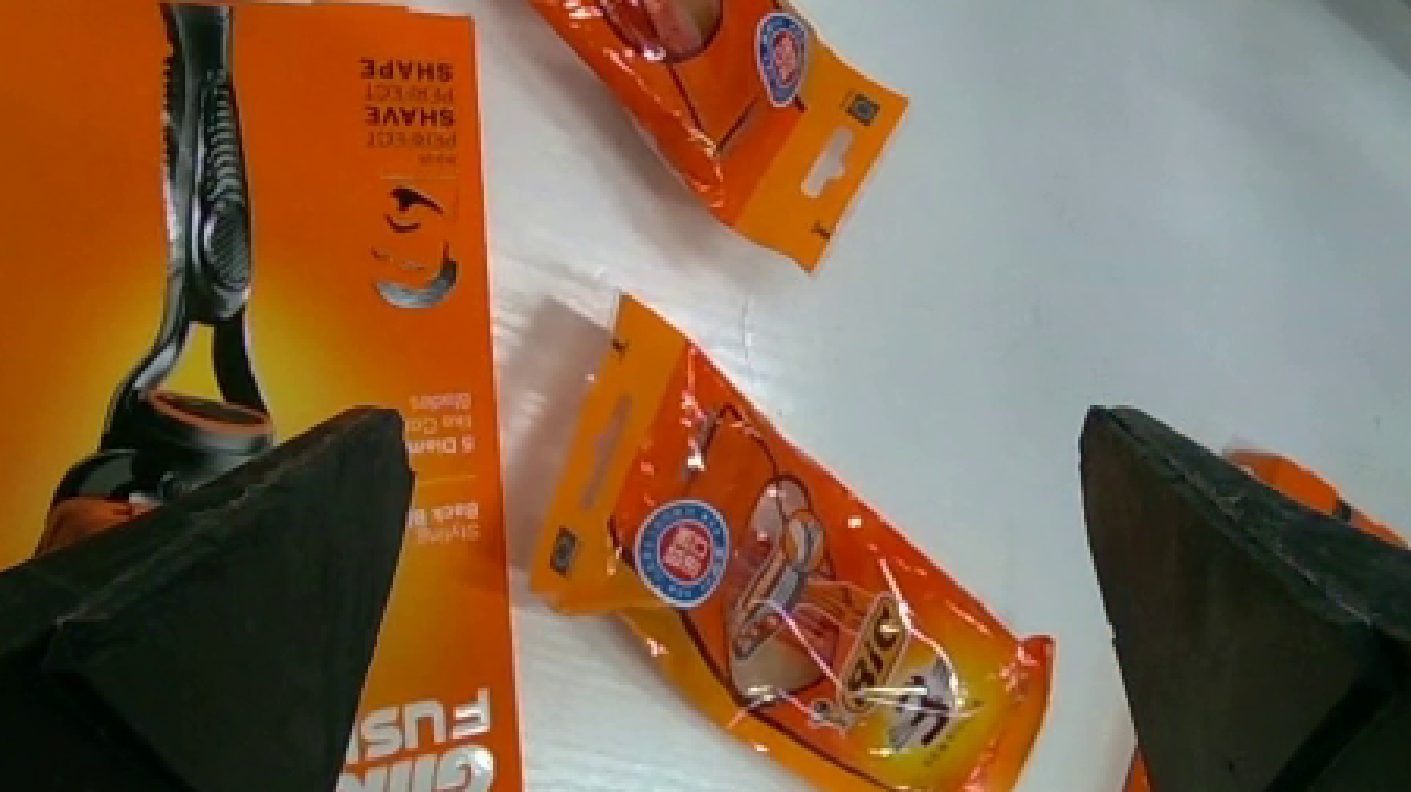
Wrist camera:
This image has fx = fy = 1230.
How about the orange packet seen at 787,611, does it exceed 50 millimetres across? Yes.
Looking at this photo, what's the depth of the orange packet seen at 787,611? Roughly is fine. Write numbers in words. Three hundred seventeen millimetres.
